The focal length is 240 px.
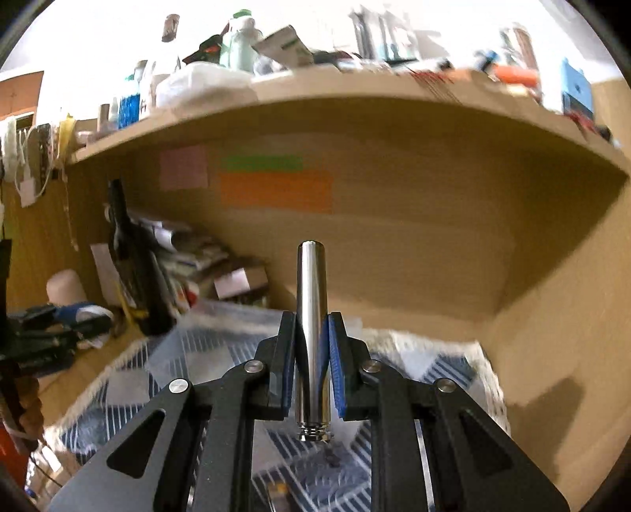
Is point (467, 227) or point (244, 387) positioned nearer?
point (244, 387)

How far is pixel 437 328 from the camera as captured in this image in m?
0.380

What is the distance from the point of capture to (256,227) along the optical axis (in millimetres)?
422

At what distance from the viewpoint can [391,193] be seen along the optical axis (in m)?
0.325

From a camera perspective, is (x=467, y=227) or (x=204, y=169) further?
(x=204, y=169)

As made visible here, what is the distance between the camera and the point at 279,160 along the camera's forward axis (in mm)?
356

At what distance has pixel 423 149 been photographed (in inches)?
11.05

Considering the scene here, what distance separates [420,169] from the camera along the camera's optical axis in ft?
0.969

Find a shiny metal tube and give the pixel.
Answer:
(311, 315)

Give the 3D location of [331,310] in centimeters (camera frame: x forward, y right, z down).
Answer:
(44.2, 3.9, 9.0)

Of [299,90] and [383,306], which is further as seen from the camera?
[383,306]

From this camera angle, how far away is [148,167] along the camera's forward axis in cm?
44.5

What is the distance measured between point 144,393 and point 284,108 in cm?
39.6

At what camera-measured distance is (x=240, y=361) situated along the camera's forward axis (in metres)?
0.342

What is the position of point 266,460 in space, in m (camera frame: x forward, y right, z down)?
(0.201, -0.048, 0.224)

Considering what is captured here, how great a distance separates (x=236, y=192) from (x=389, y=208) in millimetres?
259

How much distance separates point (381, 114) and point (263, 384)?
0.716 feet

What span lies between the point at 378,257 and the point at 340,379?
31.5 centimetres
